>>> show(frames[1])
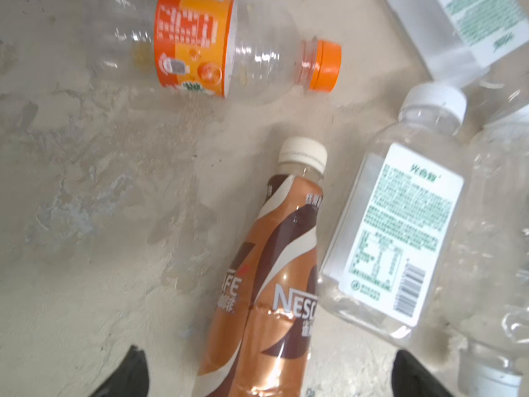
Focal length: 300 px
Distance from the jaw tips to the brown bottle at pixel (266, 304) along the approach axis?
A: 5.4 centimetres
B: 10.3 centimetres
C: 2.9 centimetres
A
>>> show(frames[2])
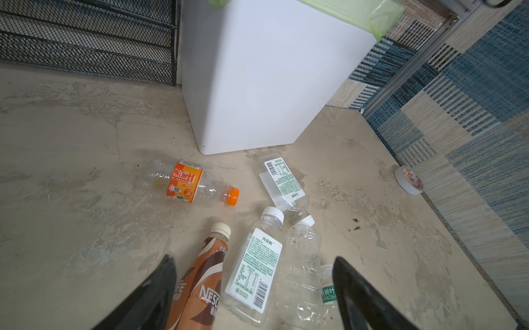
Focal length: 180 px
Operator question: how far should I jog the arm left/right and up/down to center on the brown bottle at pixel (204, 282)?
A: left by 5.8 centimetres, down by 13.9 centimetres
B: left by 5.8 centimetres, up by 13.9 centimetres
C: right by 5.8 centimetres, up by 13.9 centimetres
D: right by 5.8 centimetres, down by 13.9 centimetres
A
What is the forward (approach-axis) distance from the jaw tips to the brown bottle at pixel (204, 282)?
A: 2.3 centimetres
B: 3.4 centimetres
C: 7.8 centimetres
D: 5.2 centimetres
C
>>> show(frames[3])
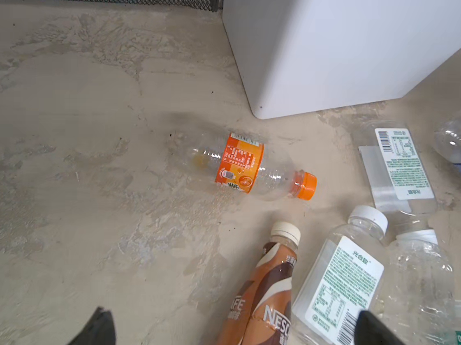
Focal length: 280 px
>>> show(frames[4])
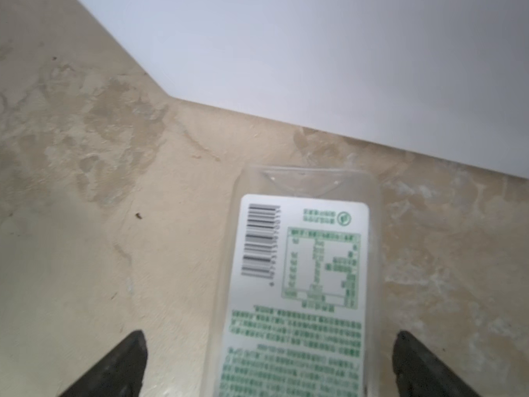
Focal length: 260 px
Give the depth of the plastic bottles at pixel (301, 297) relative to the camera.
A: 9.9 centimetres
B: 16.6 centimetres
A
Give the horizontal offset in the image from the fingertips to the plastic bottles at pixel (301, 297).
right by 1.3 centimetres
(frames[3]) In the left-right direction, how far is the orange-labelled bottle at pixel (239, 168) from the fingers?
right by 0.9 centimetres
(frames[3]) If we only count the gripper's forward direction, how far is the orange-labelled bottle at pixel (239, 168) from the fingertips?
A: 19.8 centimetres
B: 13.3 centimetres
A
